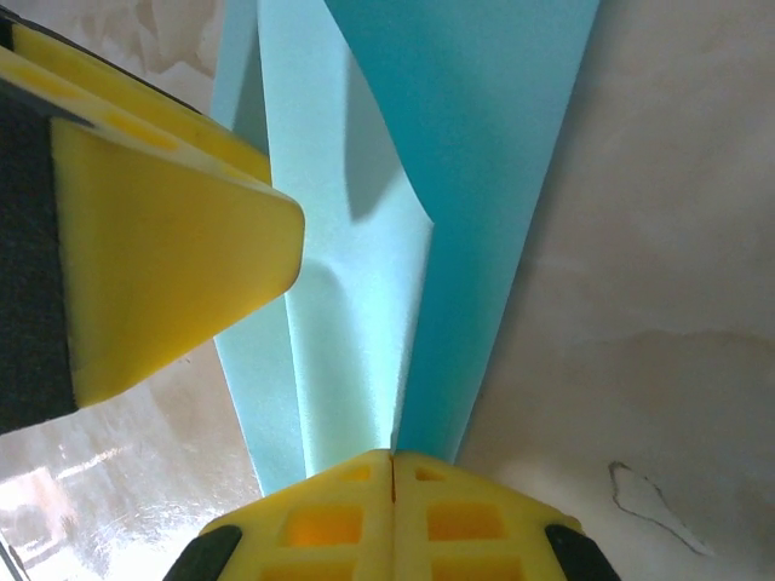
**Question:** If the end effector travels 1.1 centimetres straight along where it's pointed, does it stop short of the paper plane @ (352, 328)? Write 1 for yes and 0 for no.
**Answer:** 1

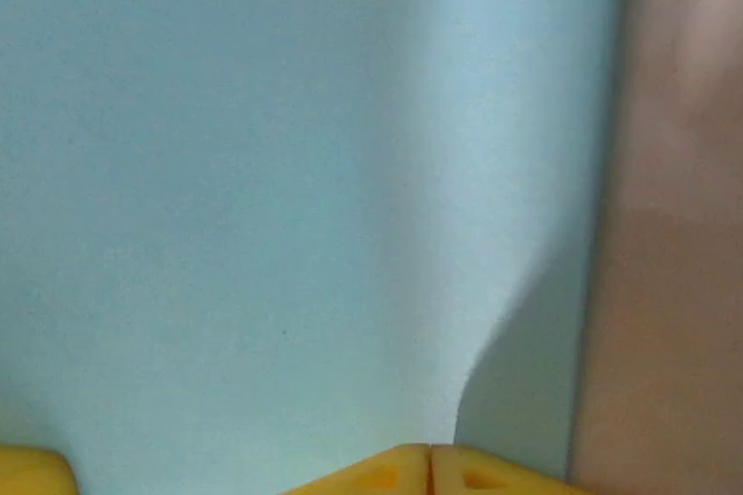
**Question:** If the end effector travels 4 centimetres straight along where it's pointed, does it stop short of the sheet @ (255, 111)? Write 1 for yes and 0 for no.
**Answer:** 0

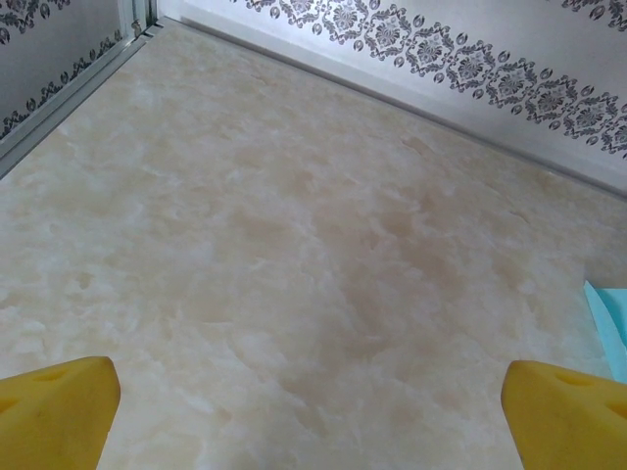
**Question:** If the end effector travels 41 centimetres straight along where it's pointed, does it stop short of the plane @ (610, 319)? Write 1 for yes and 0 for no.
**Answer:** 0

